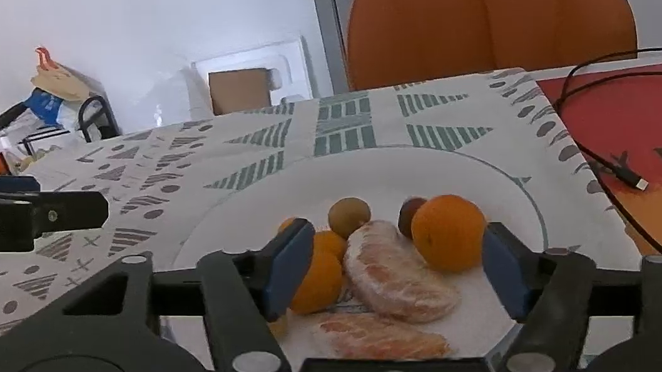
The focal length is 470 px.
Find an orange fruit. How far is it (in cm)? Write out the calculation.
Position in the image: (449, 225)
Opposite edges: (442, 270), (452, 195)
Apparent span = √((452 - 442)² + (270 - 195)²) = 76 px
Actual span ≈ 4.1 cm
Distance = focal length × actual span / apparent span = 470 × 4.1 / 76 = 25.4 cm
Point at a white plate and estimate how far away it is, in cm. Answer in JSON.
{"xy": [383, 177], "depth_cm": 30.9}
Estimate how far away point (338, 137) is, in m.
0.425
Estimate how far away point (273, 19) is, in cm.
165.1
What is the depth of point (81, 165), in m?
0.476
